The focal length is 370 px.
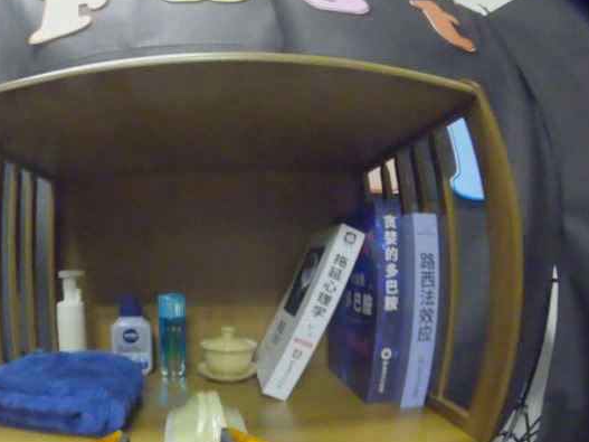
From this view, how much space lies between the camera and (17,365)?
11.02 inches

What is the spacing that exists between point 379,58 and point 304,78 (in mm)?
607

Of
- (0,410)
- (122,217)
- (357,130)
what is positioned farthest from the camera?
(122,217)

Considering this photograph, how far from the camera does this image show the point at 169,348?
458mm

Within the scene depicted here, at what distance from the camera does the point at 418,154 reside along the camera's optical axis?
45.3cm

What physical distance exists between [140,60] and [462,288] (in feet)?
2.338

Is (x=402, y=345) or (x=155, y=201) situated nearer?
(x=402, y=345)

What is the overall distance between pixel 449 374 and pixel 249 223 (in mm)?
404

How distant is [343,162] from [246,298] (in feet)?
0.985

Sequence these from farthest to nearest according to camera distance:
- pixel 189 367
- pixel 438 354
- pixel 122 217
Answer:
1. pixel 122 217
2. pixel 189 367
3. pixel 438 354

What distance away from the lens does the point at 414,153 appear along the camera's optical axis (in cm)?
46.3

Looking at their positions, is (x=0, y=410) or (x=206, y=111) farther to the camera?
(x=206, y=111)

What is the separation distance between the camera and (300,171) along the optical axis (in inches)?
25.06

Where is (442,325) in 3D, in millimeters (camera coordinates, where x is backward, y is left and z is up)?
(-380, -176, -120)

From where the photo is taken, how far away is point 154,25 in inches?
28.72

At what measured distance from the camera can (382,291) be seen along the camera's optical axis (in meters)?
0.409

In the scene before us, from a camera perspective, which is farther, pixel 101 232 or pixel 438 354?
pixel 101 232

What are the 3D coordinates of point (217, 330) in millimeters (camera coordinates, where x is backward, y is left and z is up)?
(-563, 122, -205)

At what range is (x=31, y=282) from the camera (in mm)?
421

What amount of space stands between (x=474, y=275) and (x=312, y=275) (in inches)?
17.57

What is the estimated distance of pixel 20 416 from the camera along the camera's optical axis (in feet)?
0.728

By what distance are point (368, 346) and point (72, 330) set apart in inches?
16.49

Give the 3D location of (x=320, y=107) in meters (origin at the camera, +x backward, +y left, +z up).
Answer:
(-0.389, -0.036, 0.143)
